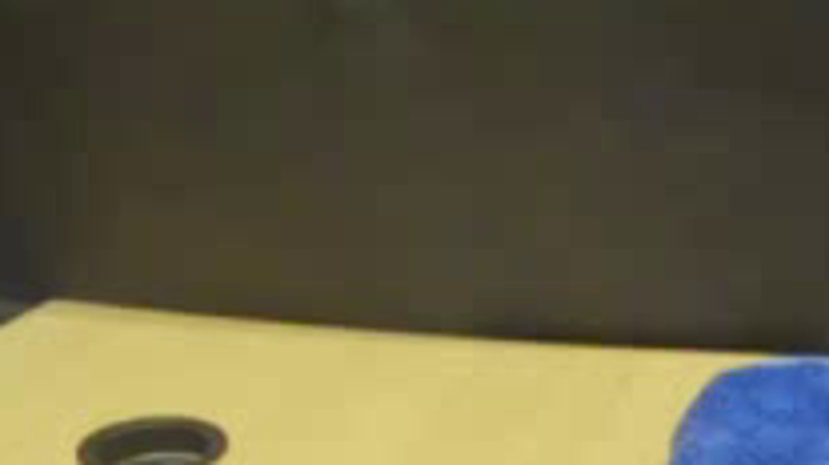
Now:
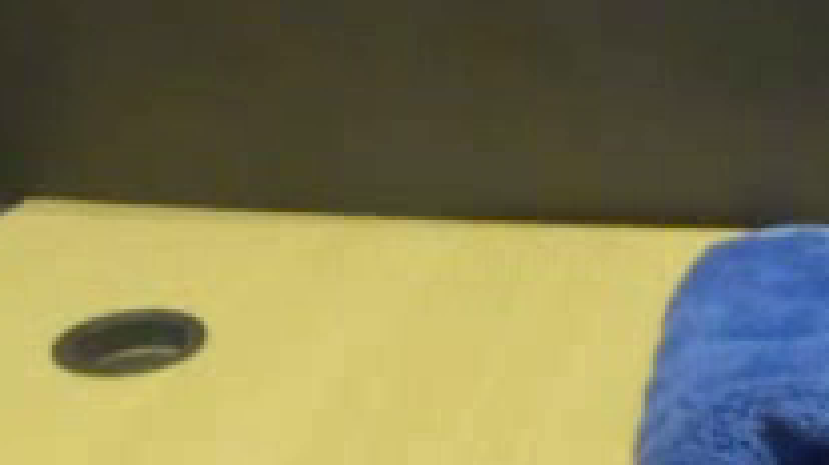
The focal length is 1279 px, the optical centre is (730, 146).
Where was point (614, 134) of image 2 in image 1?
[625, 258]
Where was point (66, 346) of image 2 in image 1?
[89, 449]
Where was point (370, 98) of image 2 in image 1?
[389, 213]
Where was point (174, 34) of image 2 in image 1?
[199, 144]
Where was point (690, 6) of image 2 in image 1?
[702, 132]
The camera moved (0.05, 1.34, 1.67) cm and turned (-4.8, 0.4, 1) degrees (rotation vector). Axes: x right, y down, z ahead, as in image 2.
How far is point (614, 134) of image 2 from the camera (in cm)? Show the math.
Match in image 1: (625, 258)
Lens distortion: too large to triangulate
Depth by eye ≈ 54.6 cm
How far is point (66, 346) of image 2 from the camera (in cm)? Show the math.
Match in image 1: (89, 449)
Lens distortion: too large to triangulate
Depth by eye ≈ 41.9 cm
